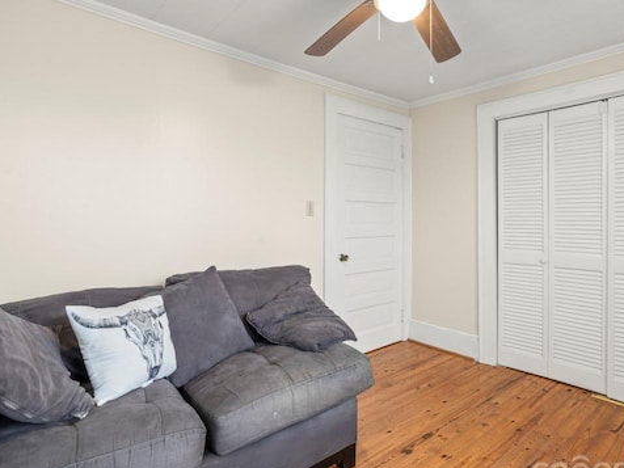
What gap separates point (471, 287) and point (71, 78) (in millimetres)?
3249

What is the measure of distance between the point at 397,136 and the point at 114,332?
9.76ft

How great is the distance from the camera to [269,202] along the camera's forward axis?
2888mm

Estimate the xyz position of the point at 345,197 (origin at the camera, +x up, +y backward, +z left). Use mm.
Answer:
(328, -3306, -309)

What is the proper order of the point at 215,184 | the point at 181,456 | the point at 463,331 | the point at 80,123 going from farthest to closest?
1. the point at 463,331
2. the point at 215,184
3. the point at 80,123
4. the point at 181,456

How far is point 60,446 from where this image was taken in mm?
1267

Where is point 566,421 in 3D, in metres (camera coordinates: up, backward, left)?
(-1.17, -2.22, -1.60)

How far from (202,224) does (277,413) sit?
1411 mm

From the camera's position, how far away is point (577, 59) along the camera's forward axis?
254 centimetres

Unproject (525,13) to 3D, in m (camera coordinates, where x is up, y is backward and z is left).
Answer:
(1.27, -2.03, -1.23)

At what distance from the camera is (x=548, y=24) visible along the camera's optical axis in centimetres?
213

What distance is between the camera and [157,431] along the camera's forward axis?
1379mm

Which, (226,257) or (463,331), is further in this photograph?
(463,331)

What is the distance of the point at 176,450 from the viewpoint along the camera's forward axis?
4.50 feet

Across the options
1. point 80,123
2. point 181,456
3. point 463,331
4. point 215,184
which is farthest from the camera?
point 463,331

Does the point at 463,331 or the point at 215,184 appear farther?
the point at 463,331

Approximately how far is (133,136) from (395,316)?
277 centimetres

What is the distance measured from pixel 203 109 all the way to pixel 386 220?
1922 mm

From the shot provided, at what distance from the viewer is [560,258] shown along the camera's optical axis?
2721 mm

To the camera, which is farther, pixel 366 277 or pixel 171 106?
pixel 366 277

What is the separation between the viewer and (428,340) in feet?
11.9

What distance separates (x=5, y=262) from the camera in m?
2.01

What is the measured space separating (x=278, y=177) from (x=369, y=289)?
54.1 inches
